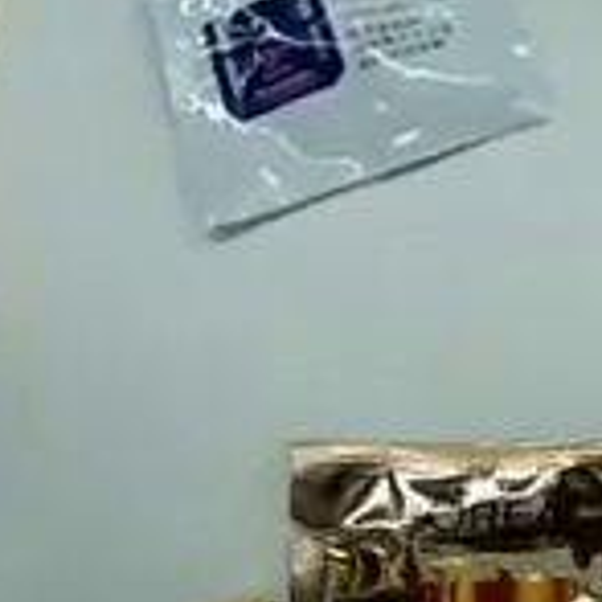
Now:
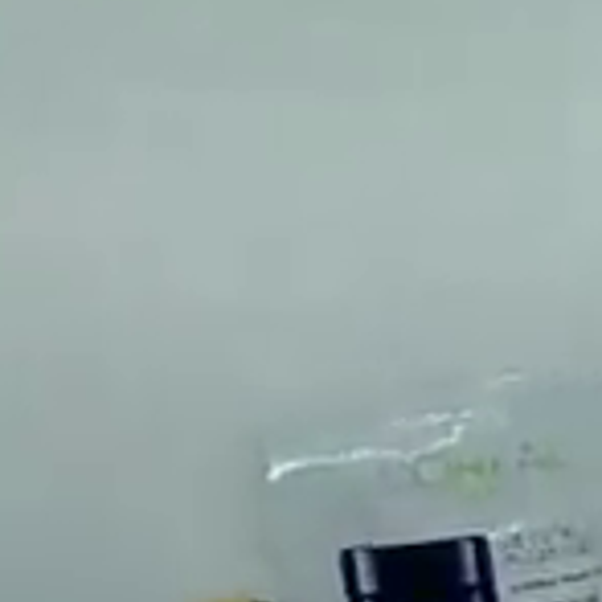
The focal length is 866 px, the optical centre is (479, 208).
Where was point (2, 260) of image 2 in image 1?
out of view
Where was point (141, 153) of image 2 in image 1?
out of view
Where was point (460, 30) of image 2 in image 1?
out of view
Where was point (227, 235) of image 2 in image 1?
out of view
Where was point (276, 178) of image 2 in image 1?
out of view
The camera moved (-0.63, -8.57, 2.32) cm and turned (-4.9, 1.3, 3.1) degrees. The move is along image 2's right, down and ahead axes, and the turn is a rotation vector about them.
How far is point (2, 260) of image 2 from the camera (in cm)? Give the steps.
In image 1: out of view, so can't triangulate
Depth by eye ≈ 13.4 cm
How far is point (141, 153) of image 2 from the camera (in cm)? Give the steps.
In image 1: out of view, so can't triangulate
Depth by eye ≈ 13.8 cm
